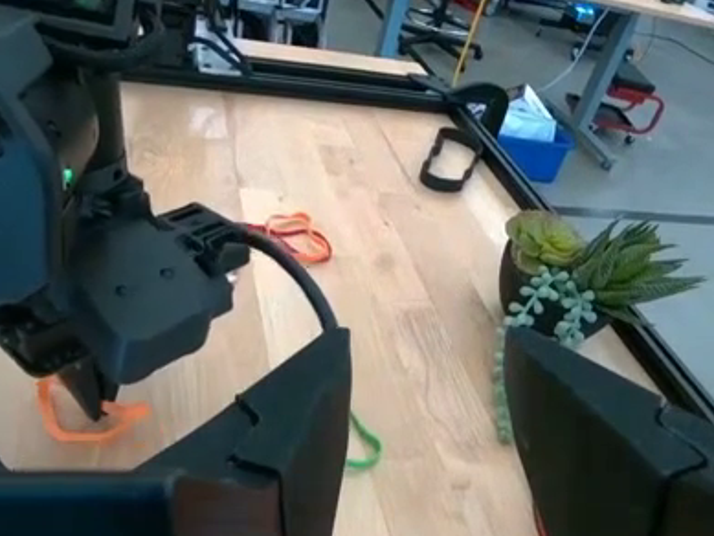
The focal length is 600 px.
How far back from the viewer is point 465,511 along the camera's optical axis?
34.2 centimetres

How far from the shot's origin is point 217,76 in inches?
26.89

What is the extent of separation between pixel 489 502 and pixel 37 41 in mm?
319

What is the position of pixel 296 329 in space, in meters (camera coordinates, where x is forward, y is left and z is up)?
(0.423, 0.043, -0.043)

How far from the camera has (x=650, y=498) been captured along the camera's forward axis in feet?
0.200

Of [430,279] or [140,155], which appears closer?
[430,279]

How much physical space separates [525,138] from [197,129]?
197.8 cm

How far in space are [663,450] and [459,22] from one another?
372.8cm

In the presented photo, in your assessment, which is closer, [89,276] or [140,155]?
[89,276]

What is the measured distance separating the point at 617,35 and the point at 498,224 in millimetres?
2657

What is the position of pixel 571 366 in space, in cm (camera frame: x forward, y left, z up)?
(8.7, -3.1, -1.4)

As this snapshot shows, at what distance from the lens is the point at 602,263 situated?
0.417 m

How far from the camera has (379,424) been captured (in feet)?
1.233

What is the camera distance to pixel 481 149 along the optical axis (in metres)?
0.701

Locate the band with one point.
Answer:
(79, 434)

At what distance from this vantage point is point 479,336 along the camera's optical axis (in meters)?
0.458

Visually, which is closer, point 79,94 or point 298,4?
point 79,94

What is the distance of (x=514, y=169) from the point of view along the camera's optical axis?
66.5cm
